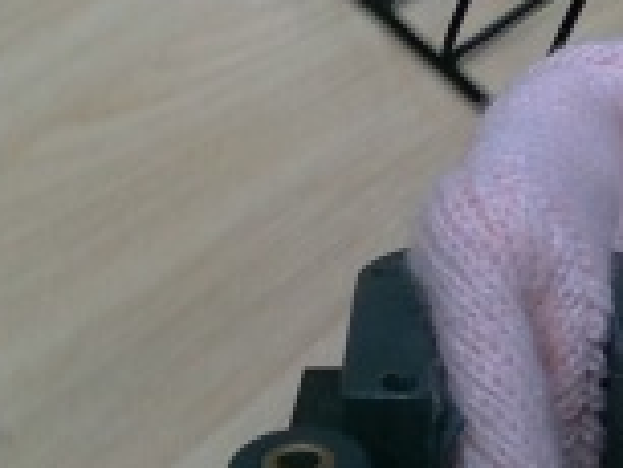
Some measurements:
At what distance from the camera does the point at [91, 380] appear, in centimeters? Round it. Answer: Around 23 cm.
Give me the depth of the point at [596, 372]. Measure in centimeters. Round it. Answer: 9 cm from the camera.
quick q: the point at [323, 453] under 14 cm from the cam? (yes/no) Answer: Yes
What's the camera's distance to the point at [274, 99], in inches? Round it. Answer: Roughly 10 in from the viewpoint.
